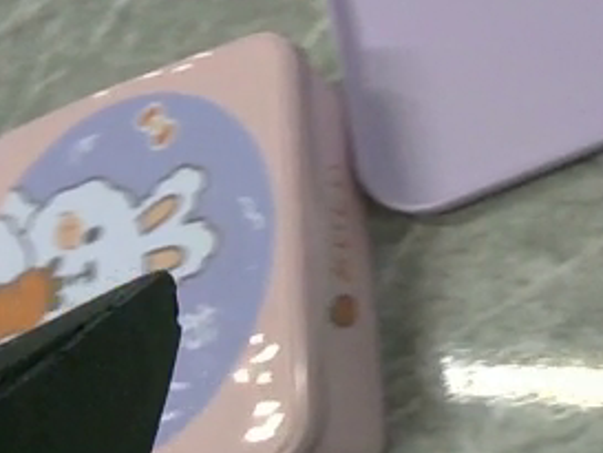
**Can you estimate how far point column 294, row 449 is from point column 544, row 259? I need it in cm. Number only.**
11.8

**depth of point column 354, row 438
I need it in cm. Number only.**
32.3

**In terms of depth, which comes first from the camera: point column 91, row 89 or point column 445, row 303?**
point column 445, row 303

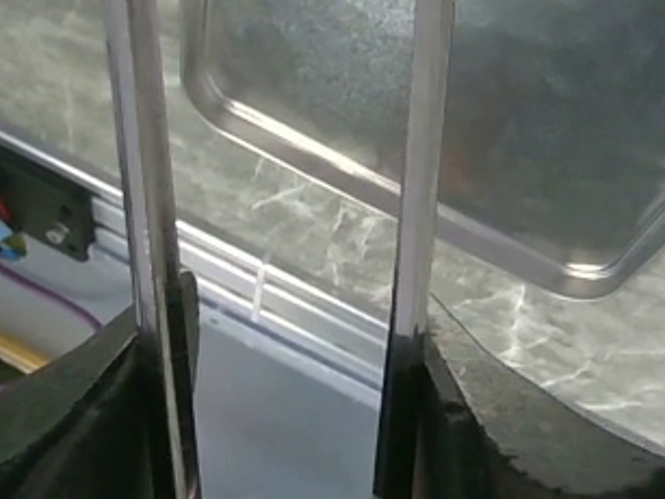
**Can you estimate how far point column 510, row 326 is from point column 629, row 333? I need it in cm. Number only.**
5.3

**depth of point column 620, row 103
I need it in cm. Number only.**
26.3

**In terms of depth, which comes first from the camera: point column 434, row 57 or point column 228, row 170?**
point column 434, row 57

